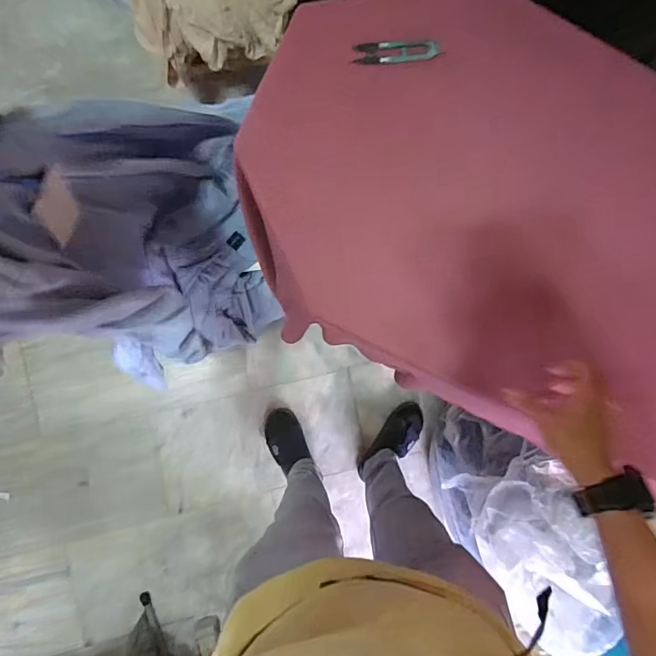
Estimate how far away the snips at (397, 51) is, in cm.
55.3
